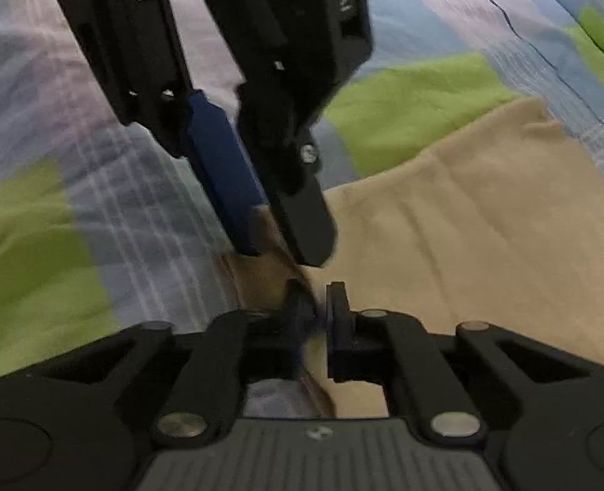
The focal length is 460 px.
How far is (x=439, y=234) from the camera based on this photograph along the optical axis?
21.2 cm

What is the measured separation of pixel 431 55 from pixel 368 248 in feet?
0.50

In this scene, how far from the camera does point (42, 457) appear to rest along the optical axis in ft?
0.16

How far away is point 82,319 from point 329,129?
14.8cm

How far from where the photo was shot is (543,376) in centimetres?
7.3

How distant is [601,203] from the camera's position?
0.25 metres

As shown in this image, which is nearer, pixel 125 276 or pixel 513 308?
pixel 125 276

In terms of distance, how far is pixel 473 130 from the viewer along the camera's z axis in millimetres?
244

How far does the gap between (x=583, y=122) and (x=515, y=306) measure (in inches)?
7.05

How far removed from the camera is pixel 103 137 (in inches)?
6.66

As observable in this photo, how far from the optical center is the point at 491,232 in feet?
0.71

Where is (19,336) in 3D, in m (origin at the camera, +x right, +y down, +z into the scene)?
(-0.095, 0.034, 0.133)

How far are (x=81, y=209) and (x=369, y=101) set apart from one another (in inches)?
6.27

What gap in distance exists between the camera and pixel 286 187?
0.396ft

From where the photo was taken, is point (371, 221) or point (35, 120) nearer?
point (35, 120)

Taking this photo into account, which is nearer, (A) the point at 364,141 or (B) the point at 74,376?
(B) the point at 74,376

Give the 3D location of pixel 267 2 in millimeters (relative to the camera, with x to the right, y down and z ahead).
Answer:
(-8, -51, 88)

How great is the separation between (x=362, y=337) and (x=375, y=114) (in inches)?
6.65

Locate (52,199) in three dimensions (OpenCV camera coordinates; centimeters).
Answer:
(-9.1, -1.4, 15.1)

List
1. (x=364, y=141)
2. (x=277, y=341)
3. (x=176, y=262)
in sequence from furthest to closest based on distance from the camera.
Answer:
1. (x=364, y=141)
2. (x=176, y=262)
3. (x=277, y=341)

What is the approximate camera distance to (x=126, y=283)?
0.488 ft

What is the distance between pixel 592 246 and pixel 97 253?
0.818ft

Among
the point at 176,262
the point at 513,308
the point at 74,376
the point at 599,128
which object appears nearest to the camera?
the point at 74,376
